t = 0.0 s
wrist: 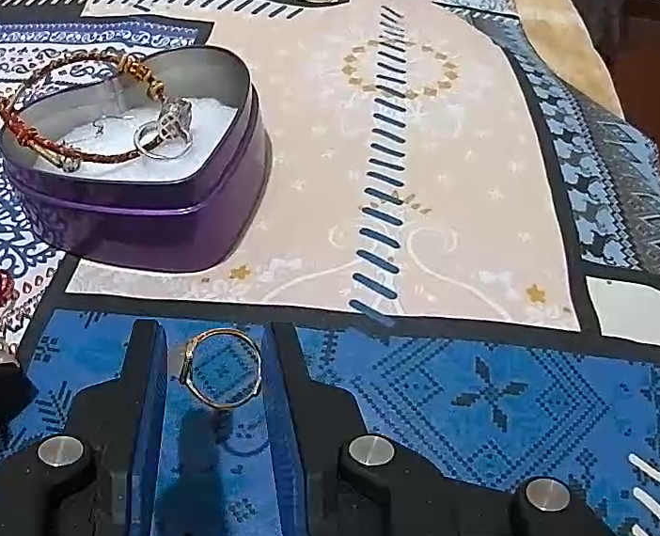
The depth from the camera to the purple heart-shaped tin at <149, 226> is 17.2 cm.
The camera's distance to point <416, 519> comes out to 7.2 cm.
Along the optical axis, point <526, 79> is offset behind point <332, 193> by 6.2 cm.
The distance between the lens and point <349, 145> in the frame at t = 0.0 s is 22.6 cm.
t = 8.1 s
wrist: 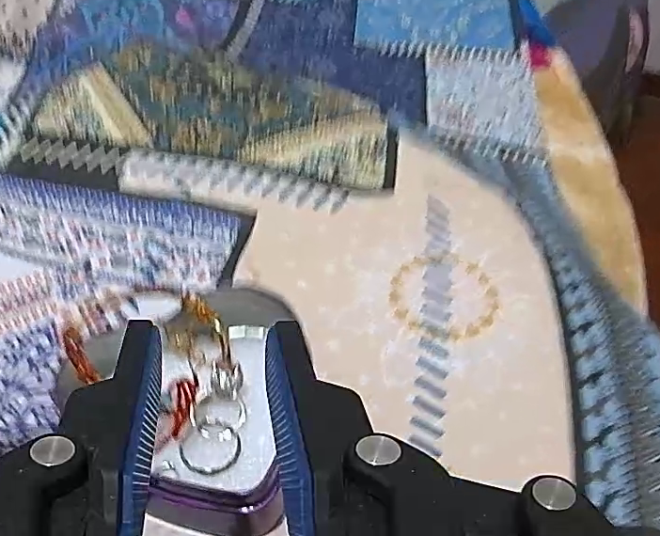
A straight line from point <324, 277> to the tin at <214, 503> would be 13.7 cm long.
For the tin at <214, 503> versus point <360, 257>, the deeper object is point <360, 257>.
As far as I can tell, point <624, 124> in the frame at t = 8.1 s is 131.1 cm from the camera.
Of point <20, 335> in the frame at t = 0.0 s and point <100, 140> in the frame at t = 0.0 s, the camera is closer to point <20, 335> in the frame at t = 0.0 s.
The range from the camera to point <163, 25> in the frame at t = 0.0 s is 29.8 cm.
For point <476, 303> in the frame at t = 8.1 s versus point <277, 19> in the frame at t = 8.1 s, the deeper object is point <277, 19> in the frame at t = 8.1 s.
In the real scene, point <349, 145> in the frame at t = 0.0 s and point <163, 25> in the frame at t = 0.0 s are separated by 15.1 cm, point to point.
